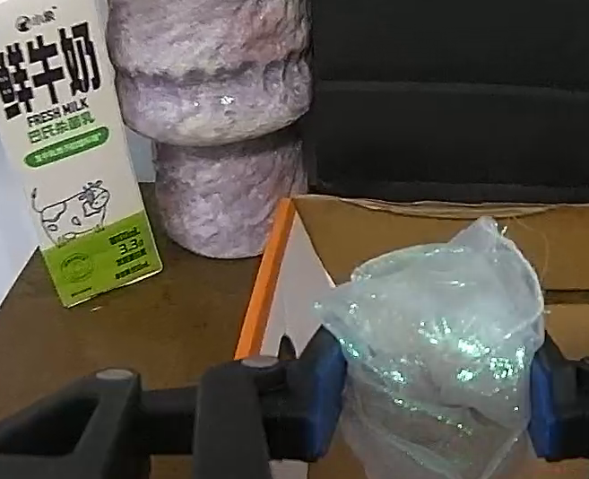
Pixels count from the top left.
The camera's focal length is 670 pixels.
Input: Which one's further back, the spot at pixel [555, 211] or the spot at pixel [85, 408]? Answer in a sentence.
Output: In terms of distance to the camera, between the spot at pixel [555, 211] and the spot at pixel [85, 408] the larger belongs to the spot at pixel [555, 211].
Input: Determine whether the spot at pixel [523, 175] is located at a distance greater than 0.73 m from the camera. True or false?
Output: False
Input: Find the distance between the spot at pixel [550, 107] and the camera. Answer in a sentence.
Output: Looking through the camera, the spot at pixel [550, 107] is about 0.336 m away.
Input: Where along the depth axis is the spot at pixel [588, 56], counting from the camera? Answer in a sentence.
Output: The camera sees the spot at pixel [588, 56] at a depth of 0.314 m.
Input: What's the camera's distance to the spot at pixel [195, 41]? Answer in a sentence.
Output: The distance between the lens and the spot at pixel [195, 41] is 0.335 m.
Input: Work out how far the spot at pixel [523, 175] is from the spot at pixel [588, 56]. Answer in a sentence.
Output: The distance from the spot at pixel [523, 175] to the spot at pixel [588, 56] is 0.080 m.
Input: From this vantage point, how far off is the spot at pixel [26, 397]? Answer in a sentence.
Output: The camera sees the spot at pixel [26, 397] at a depth of 0.358 m.
